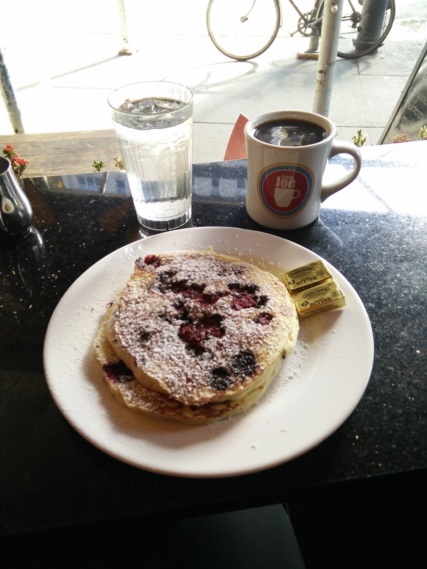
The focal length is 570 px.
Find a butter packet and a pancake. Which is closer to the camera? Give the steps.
Butter packet: pixel (306, 276), depth ≈ 48.3 cm
Pancake: pixel (201, 325), depth ≈ 43.7 cm
Comparison: 43.7 < 48.3
Answer: pancake
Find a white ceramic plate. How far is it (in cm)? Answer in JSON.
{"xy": [244, 434], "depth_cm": 38.4}
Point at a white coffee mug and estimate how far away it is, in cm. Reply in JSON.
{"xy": [293, 173], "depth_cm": 52.4}
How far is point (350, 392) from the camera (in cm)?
39.7
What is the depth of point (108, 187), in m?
0.66
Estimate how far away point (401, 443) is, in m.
0.40
